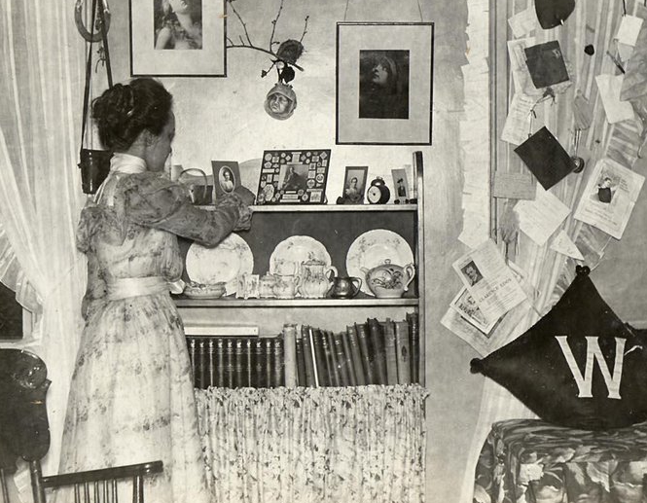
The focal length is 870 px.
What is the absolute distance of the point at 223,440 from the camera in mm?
3043

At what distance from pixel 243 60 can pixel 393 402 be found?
1345 millimetres

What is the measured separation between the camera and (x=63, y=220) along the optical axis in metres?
3.16

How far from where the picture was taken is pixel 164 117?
9.41 feet

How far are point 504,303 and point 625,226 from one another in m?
0.52

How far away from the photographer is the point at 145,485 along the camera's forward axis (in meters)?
2.67

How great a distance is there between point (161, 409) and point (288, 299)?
2.05ft

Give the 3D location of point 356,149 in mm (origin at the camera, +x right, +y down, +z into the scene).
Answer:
(121, -374, 3232)

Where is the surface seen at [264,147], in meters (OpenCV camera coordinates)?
(-0.22, -0.38, 3.19)

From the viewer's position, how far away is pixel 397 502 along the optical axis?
307 cm

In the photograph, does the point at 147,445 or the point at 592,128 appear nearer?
the point at 147,445

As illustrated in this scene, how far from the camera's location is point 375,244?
3282 millimetres

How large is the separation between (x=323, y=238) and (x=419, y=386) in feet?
2.16

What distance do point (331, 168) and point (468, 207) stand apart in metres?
0.53

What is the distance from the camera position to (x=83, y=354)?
9.09 feet

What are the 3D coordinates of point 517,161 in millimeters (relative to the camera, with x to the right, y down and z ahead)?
(719, -332, 3289)

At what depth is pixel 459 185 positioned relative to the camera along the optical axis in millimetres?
3281

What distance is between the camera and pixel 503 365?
3.23m

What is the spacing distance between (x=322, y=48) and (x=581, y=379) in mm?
1515
